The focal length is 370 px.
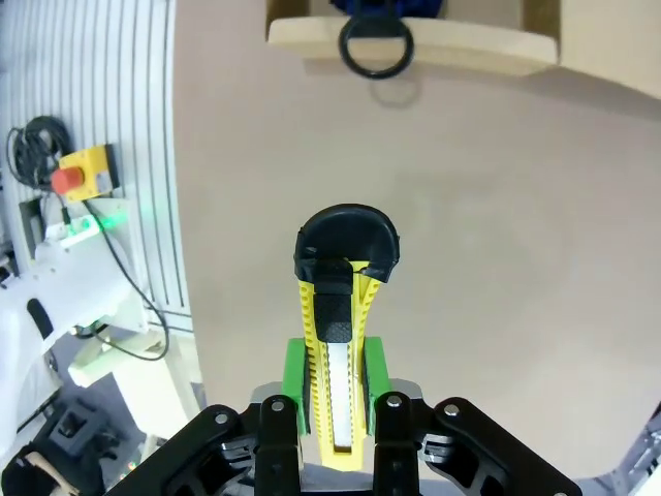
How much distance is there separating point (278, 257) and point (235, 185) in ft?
0.259

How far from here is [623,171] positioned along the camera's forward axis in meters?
0.253

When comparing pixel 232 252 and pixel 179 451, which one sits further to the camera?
pixel 232 252

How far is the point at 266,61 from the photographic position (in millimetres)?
288

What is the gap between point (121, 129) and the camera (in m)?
0.483

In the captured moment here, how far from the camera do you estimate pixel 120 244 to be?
0.546 meters

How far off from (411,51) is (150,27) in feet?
1.452

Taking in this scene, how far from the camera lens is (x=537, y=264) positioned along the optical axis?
301 mm

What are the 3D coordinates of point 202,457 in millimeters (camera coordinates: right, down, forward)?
(-37, 58, 93)

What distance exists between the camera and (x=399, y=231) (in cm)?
31.9

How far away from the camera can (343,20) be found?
7.41 inches

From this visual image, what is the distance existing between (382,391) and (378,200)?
21.4 centimetres

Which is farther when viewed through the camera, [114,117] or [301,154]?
[114,117]

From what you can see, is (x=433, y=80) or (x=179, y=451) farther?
(x=433, y=80)

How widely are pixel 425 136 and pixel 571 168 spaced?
13.1cm

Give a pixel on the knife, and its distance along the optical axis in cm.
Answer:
(338, 331), 13.8 cm

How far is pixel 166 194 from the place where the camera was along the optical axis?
50.2cm

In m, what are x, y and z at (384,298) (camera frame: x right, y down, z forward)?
(0.049, 0.039, 0.344)
